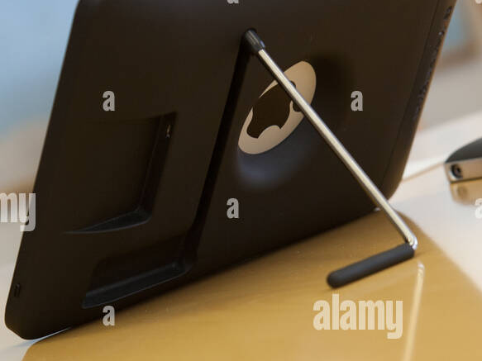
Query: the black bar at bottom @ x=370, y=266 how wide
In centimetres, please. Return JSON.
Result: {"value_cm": 0.7}
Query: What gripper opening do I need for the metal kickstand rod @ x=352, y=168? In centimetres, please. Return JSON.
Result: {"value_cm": 0.4}
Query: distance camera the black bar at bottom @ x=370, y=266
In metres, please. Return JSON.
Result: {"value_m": 0.679}
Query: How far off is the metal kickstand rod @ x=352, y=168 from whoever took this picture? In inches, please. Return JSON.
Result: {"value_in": 28.1}
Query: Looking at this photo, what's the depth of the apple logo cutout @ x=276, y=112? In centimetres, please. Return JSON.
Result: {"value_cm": 69.9}
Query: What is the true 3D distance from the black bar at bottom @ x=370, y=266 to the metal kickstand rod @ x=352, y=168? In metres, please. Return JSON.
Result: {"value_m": 0.057}
